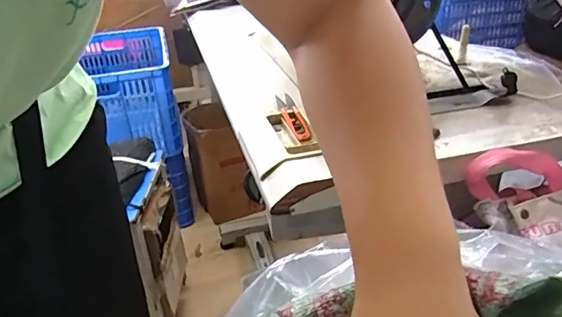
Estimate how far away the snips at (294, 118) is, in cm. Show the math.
Endpoints: (277, 96), (305, 142)
True size: about 7.7 cm
Apparent size = sqrt((305 - 277)^2 + (142 - 96)^2) = 54 px
Focal length: about 460 px
Distance from the camera = focal length * true size / apparent size = 460 * 7.7 / 54 = 65.6 cm
